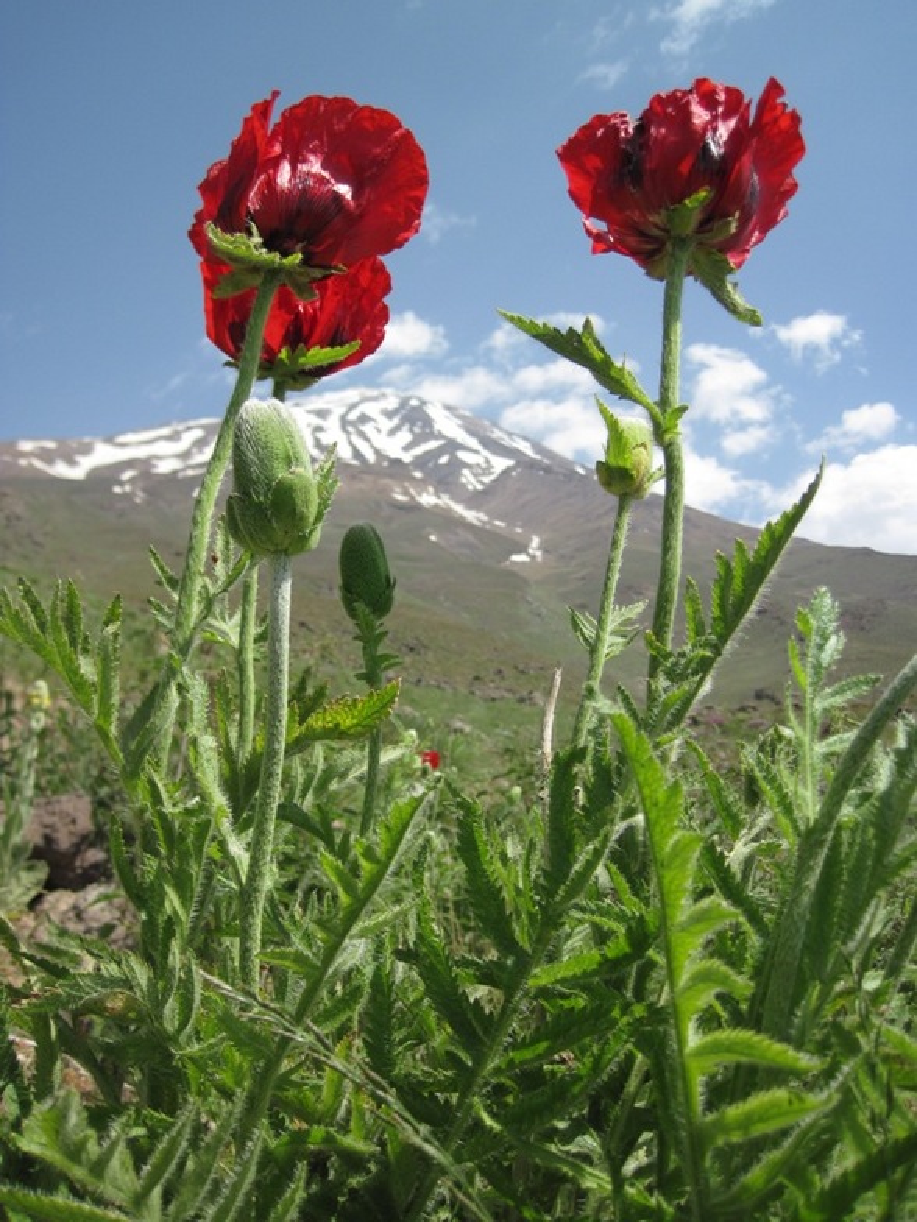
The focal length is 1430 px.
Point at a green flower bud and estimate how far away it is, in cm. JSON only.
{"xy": [272, 483], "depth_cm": 53.0}
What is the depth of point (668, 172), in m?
0.664
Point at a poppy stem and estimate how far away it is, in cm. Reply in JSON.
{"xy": [195, 560], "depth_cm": 58.2}
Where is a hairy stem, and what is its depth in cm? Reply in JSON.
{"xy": [267, 772], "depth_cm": 51.5}
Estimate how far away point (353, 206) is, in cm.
66.6
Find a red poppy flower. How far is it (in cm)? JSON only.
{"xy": [685, 169], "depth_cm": 66.0}
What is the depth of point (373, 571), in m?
0.641
